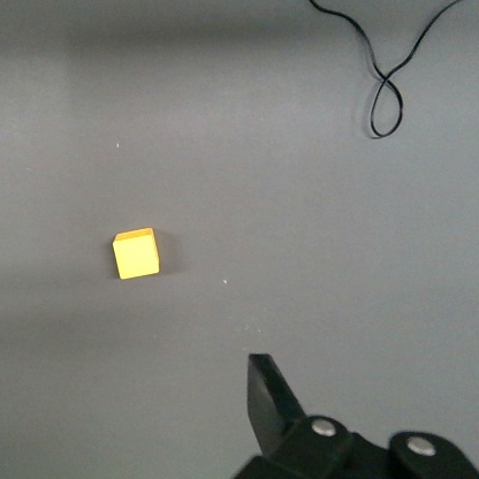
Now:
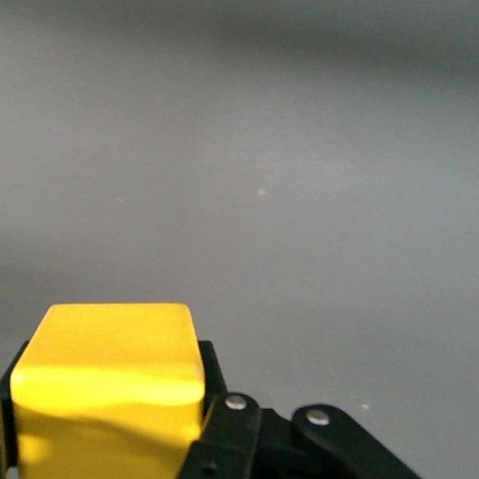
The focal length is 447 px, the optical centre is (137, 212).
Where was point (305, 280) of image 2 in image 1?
[161, 201]
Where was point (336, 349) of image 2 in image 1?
[194, 245]
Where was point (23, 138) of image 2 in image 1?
out of view
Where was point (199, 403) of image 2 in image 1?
moved
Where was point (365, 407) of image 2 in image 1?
[224, 283]
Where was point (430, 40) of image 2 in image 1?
[209, 21]
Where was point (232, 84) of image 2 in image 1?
[81, 78]
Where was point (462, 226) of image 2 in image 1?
[261, 144]
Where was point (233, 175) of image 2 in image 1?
[95, 139]
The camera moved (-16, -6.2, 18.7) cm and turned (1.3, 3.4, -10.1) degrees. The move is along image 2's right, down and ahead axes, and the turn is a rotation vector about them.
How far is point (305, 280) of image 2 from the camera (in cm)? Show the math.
Same point in image 1: (161, 201)
Lens distortion: small
Corrected for the turn = (161, 201) rotated by (-1.3, -3.4, 10.1) degrees = (135, 213)
Parallax in x = 135 − 305 = -170 px
Pixels from centre = 135 − 137 = -2 px
Depth = (focal length × move right − pixels from centre × move ahead) / parallax = (447 × (-16) − (-2) × 18.7) / (-170) = (-7152 − (-37.4)) / (-170) = -7114.6 / (-170) = 41.9 cm
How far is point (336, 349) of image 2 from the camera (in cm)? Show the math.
Same point in image 1: (194, 245)
Lens distortion: small
Corrected for the turn = (194, 245) rotated by (-1.3, -3.4, 10.1) degrees = (160, 262)
Parallax in x = 160 − 336 = -176 px
Pixels from centre = 160 − 137 = 23 px
Depth = (focal length × move right − pixels from centre × move ahead) / parallax = (447 × (-16) − 23 × 18.7) / (-176) = (-7152 − 430.1) / (-176) = -7582.1 / (-176) = 43.1 cm
